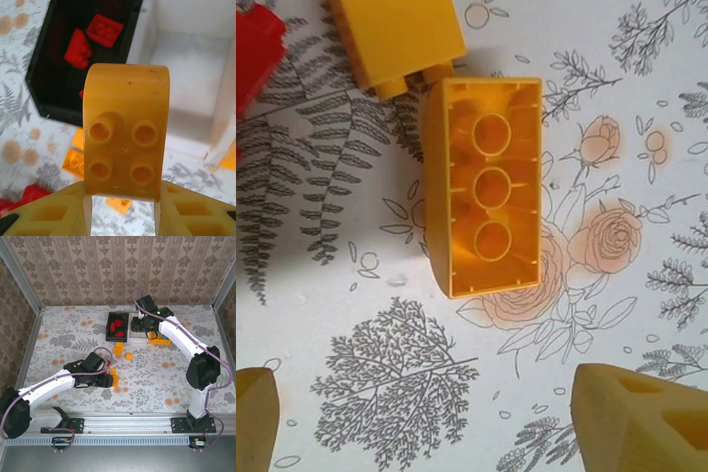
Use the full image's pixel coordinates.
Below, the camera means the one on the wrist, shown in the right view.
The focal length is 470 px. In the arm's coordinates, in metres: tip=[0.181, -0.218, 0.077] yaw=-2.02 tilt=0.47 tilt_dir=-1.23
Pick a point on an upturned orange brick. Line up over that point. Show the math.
Upturned orange brick: at (491, 182)
Where the gripper would land: (357, 297)
Error right in the picture ≈ 0.039 m
Error up in the picture ≈ 0.037 m
Picture right, in the arm's axes = (cos(yaw), sin(yaw)) = (cos(-2.02), sin(-2.02)) = (-0.434, -0.901)
Picture up, in the arm's axes = (-sin(yaw), cos(yaw)) = (0.901, -0.434)
Move = error right · picture right + error up · picture up = 0.039 · (-0.434, -0.901) + 0.037 · (0.901, -0.434) = (0.016, -0.051) m
Goal = tip + move = (0.181, -0.218) + (0.016, -0.051) = (0.197, -0.269) m
Distance to move = √(0.016² + (-0.051)²) = 0.053 m
Lined up before moving (within 0.02 m)? 0.053 ≥ 0.02, so no
